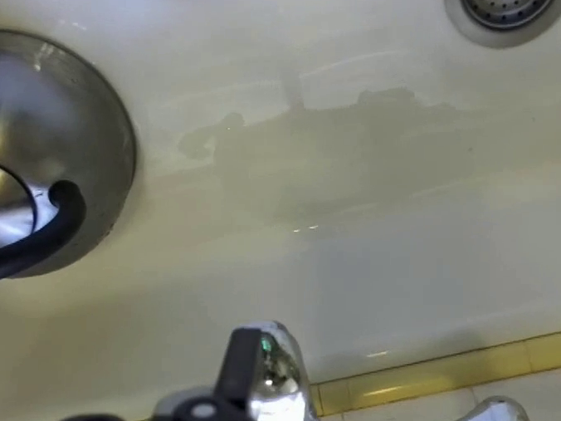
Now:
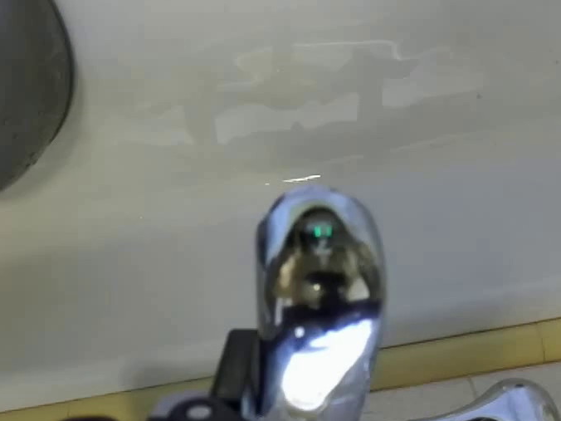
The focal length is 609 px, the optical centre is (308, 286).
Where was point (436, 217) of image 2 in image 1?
[439, 253]
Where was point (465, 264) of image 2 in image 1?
[464, 293]
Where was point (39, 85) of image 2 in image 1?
[115, 171]
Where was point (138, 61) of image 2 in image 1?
[187, 139]
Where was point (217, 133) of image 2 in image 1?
[253, 191]
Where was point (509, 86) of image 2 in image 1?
[495, 140]
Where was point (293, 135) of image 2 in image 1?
[316, 189]
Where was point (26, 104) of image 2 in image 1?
[107, 187]
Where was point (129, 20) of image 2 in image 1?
[180, 108]
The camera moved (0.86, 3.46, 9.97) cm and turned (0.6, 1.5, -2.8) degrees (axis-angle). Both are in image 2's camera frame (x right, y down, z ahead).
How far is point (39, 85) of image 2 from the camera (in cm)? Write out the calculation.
Same point in image 1: (115, 171)
Lens distortion: small
Corrected for the turn = (115, 171) rotated by (-0.6, -1.5, 2.8) degrees = (103, 167)
Parallax in y = 167 - 85 = 82 px
Pixels from centre = 167 - 286 = -119 px
Depth = (focal length × move down - pixels from centre × move ahead) / parallax = (609 × 3.46 - (-119) × 9.97) / 82 = (2107.14 - (-1186.43)) / 82 = 3293.57 / 82 = 40.2 cm
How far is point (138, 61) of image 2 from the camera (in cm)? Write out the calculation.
Same point in image 1: (187, 139)
Lens distortion: small
Corrected for the turn = (187, 139) rotated by (-0.6, -1.5, 2.8) degrees = (178, 139)
Parallax in y = 139 - 61 = 78 px
Pixels from centre = 139 - 286 = -147 px
Depth = (focal length × move down - pixels from centre × move ahead) / parallax = (609 × 3.46 - (-147) × 9.97) / 78 = (2107.14 - (-1465.59)) / 78 = 3572.73 / 78 = 45.8 cm
